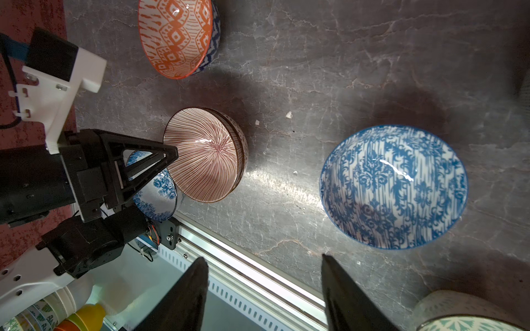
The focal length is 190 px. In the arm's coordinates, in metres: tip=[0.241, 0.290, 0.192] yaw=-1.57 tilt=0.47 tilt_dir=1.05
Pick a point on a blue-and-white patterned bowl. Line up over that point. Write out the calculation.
Blue-and-white patterned bowl: pixel (394, 176)
Where the gripper would land: (315, 171)
Gap right in the picture ≈ 0.088 m
Gap up in the picture ≈ 0.008 m, ignoring height (the point only appears below the landing spot because of the viewpoint)
Picture right, in the arm's axes = (cos(yaw), sin(yaw)) = (cos(-1.57), sin(-1.57)) = (0.001, -1.000)
Picture up, in the arm's axes = (-sin(yaw), cos(yaw)) = (1.000, 0.001)
Move = gap right × picture right + gap up × picture up = 0.088 × (0.001, -1.000) + 0.008 × (1.000, 0.001) = (0.008, -0.088) m
New position = tip + move = (0.241, 0.290) + (0.008, -0.088) = (0.249, 0.202) m
Distance to move = √(0.008² + (-0.088)²) = 0.088 m
Lined up before the move (within 0.02 m)? 0.088 ≥ 0.02, so no
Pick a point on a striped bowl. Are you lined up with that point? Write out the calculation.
Striped bowl: pixel (207, 170)
Where the gripper would land: (315, 171)
Gap right in the picture ≈ -0.150 m
Gap up in the picture ≈ -0.005 m
Picture right, in the arm's axes = (cos(yaw), sin(yaw)) = (cos(-1.57), sin(-1.57)) = (0.001, -1.000)
Picture up, in the arm's axes = (-sin(yaw), cos(yaw)) = (1.000, 0.001)
Move = gap right × picture right + gap up × picture up = -0.150 × (0.001, -1.000) + (-0.005) × (1.000, 0.001) = (-0.005, 0.150) m
New position = tip + move = (0.241, 0.290) + (-0.005, 0.150) = (0.236, 0.440) m
Distance to move = √((-0.005)² + 0.150²) = 0.150 m
Lined up (within 0.02 m)? 0.150 ≥ 0.02, so no
